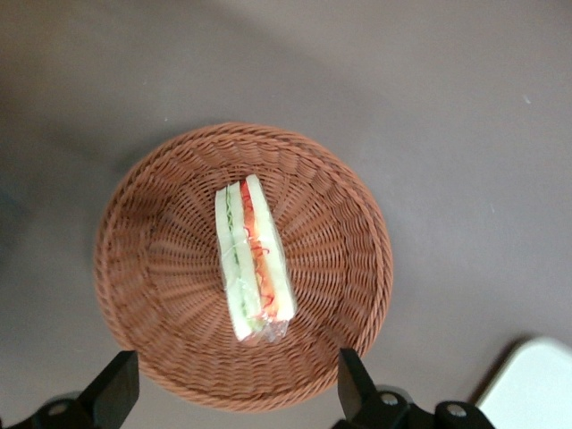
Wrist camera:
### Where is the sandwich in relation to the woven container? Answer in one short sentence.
The sandwich is in the woven container.

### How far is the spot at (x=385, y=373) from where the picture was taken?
Around 41.5 cm.

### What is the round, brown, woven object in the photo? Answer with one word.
Basket

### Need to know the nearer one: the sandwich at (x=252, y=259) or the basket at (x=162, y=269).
Closer: the sandwich

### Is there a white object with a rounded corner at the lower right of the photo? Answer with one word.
Yes

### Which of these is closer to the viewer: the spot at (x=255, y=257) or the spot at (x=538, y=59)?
That would be the spot at (x=255, y=257).

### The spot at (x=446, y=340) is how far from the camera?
Roughly 41.0 cm.

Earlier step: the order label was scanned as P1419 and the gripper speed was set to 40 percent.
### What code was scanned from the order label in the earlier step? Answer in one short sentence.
The order label was scanned as P1419.

